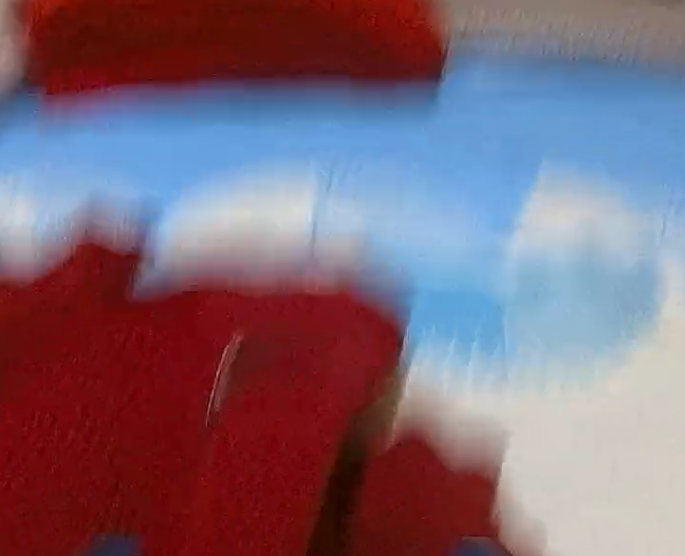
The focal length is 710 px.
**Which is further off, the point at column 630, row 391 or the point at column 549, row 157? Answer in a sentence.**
Between the point at column 549, row 157 and the point at column 630, row 391, the one that lies farther from the camera is the point at column 549, row 157.

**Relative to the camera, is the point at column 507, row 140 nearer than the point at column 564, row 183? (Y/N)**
N

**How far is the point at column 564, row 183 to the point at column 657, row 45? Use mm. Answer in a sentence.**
The distance separating the point at column 564, row 183 and the point at column 657, row 45 is roughly 873 mm.

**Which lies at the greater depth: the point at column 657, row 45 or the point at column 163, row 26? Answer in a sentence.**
Between the point at column 657, row 45 and the point at column 163, row 26, the object deeper in the scene is the point at column 657, row 45.

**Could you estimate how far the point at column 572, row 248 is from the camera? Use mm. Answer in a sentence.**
The camera sees the point at column 572, row 248 at a depth of 572 mm.

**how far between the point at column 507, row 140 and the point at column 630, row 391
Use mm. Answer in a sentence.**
The estimated distance from the point at column 630, row 391 to the point at column 507, row 140 is 443 mm.

